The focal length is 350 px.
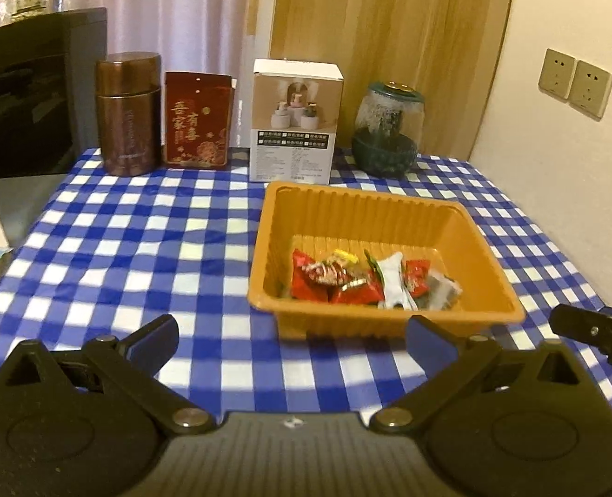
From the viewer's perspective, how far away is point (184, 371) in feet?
0.91

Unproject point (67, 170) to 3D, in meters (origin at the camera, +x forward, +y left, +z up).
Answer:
(0.658, 0.559, 0.177)

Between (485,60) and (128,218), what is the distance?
2.522ft

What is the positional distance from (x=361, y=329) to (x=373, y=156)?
1.220 feet

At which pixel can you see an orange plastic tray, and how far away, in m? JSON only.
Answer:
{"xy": [375, 214], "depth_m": 0.448}

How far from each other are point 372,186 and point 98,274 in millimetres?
451

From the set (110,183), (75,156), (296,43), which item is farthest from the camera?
(75,156)

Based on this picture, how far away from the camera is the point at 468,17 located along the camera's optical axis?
545 mm

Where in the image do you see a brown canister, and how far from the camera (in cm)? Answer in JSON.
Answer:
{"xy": [129, 113], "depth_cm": 45.1}

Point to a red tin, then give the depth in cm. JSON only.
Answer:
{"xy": [196, 120], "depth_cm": 50.0}

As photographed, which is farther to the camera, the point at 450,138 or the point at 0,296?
the point at 450,138

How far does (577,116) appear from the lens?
447mm

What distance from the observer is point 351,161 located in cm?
66.1

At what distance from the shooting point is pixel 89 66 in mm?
626

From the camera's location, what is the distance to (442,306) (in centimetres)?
35.4

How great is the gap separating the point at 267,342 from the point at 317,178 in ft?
1.07

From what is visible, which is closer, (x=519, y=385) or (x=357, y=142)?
(x=519, y=385)

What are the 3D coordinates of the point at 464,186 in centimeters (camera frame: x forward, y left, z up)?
(65.9, -33.0, 12.6)

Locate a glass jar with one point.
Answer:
(388,132)

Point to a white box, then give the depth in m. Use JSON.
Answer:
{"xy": [295, 120], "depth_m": 0.496}

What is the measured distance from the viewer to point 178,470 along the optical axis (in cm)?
4.5

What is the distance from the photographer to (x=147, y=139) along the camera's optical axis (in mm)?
497
